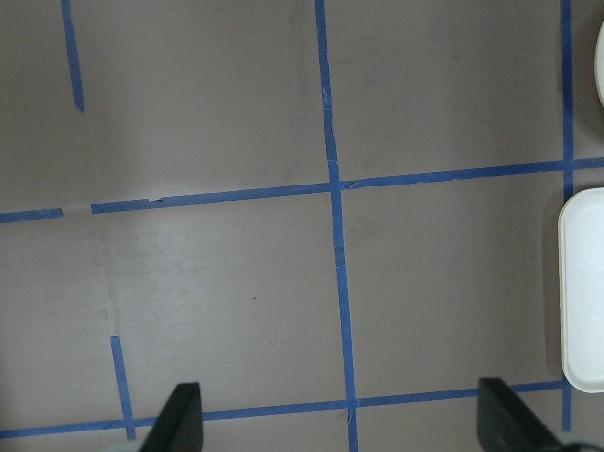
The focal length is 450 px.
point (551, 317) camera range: 49 cm
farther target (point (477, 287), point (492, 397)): point (477, 287)
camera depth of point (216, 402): 50 cm
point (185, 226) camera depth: 47 cm
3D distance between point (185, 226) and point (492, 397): 38 cm
